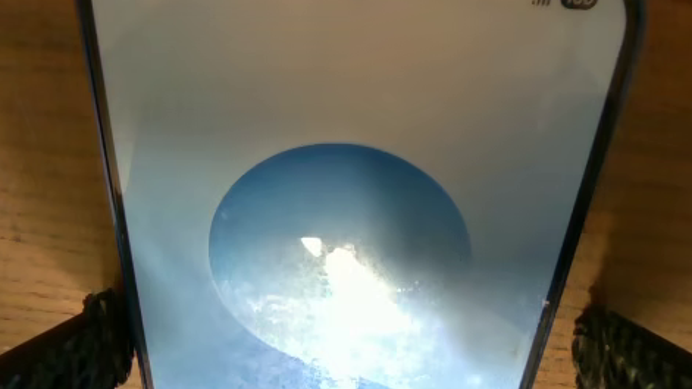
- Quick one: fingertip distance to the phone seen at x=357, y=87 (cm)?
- 5.3 centimetres
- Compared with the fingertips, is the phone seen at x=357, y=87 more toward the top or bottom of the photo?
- top
